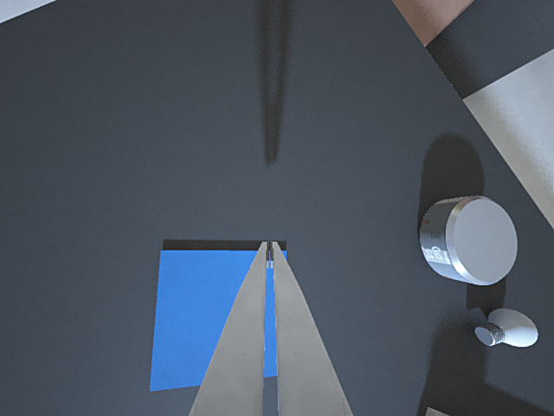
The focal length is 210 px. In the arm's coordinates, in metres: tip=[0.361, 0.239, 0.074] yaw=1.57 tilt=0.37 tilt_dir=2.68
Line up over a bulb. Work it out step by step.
Bulb: pixel (507, 328)
Going straight down, the gripper lands at: (263, 241)
Offset right in the picture ≈ 0.237 m
Offset up in the picture ≈ -0.088 m
Picture right, in the arm's axes = (cos(yaw), sin(yaw)) = (cos(1.57), sin(1.57)) = (0.001, 1.000)
Picture up, in the arm's axes = (-sin(yaw), cos(yaw)) = (-1.000, 0.001)
Move = offset right * picture right + offset up * picture up = 0.237 * (0.001, 1.000) + (-0.088) * (-1.000, 0.001) = (0.088, 0.237) m
Target = tip + move = (0.361, 0.239) + (0.088, 0.237) = (0.449, 0.476) m
Distance to move = sqrt(0.088^2 + 0.237^2) = 0.253 m
Lined up before moving (within 0.02 m)? 0.253 >= 0.02, so no
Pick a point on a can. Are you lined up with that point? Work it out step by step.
Can: pixel (468, 239)
Going straight down, the gripper lands at: (263, 241)
Offset right in the picture ≈ 0.185 m
Offset up in the picture ≈ 0.000 m
Picture right, in the arm's axes = (cos(yaw), sin(yaw)) = (cos(1.57), sin(1.57)) = (0.001, 1.000)
Picture up, in the arm's axes = (-sin(yaw), cos(yaw)) = (-1.000, 0.001)
Move = offset right * picture right + offset up * picture up = 0.185 * (0.001, 1.000) + 0.000 * (-1.000, 0.001) = (0.000, 0.185) m
Target = tip + move = (0.361, 0.239) + (0.000, 0.185) = (0.361, 0.424) m
Distance to move = sqrt(0.000^2 + 0.185^2) = 0.185 m
Lined up (within 0.02 m)? 0.185 >= 0.02, so no
